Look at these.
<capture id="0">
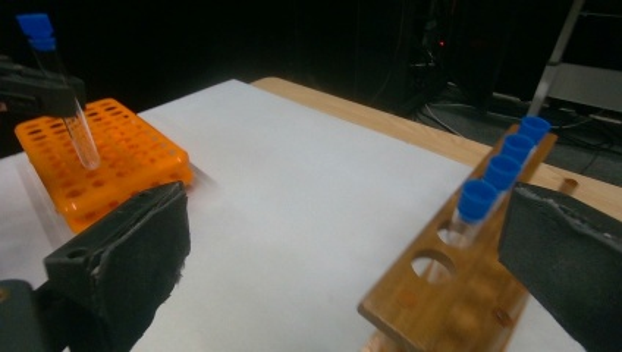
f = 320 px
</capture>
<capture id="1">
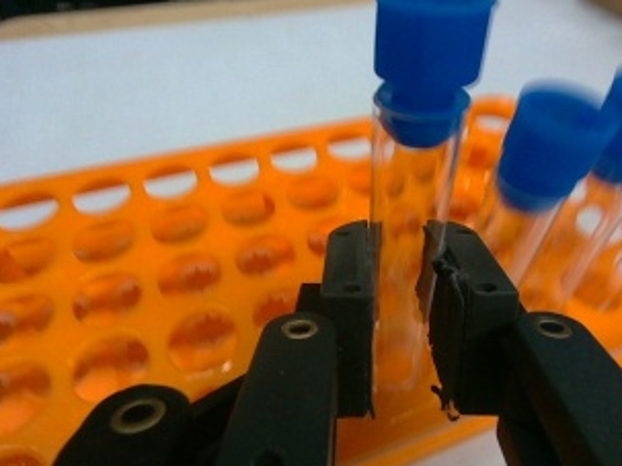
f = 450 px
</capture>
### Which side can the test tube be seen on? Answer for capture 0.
left

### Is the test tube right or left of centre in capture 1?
right

